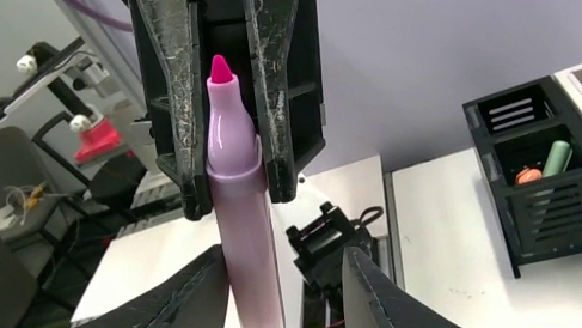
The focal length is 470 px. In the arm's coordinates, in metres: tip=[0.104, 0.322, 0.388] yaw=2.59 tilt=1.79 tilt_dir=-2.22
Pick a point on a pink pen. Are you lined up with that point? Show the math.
Pink pen: at (236, 169)
Going straight down, the gripper lands at: (284, 256)
Gap right in the picture ≈ 0.006 m, after correcting for the viewing angle (in raw pixels, the point is left of the landing spot)
Gap up in the picture ≈ -0.012 m, after correcting for the viewing angle (in raw pixels, the point is above the landing spot)
Picture right, in the arm's axes = (cos(yaw), sin(yaw)) = (cos(2.59), sin(2.59)) = (-0.852, 0.524)
Picture up, in the arm's axes = (-sin(yaw), cos(yaw)) = (-0.524, -0.852)
Move = gap right × picture right + gap up × picture up = 0.006 × (-0.852, 0.524) + (-0.012) × (-0.524, -0.852) = (0.001, 0.013) m
New position = tip + move = (0.104, 0.322) + (0.001, 0.013) = (0.105, 0.335) m
Distance to move = √(0.001² + 0.013²) = 0.013 m
Lined up (within 0.02 m)? 0.013 < 0.02, so yes
